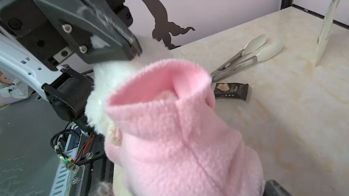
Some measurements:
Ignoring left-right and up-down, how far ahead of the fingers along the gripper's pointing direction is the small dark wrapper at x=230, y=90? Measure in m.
~0.310 meters
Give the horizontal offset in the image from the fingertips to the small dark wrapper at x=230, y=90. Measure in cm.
right by 10.9 centimeters
